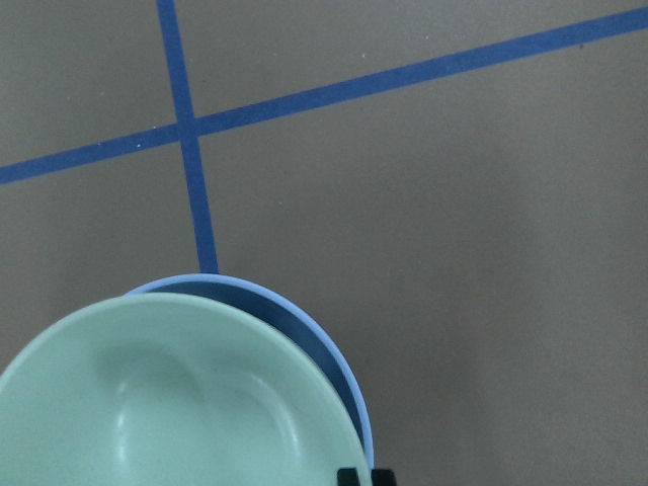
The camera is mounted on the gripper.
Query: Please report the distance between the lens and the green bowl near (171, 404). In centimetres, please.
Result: 19.1cm
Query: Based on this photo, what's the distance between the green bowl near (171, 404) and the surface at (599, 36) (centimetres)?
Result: 25.4cm
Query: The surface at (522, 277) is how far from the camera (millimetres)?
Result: 219mm
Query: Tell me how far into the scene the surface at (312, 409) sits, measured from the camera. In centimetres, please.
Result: 17.8cm
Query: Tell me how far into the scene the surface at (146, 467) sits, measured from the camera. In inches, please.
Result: 7.5in
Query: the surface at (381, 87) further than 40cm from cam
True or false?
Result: False
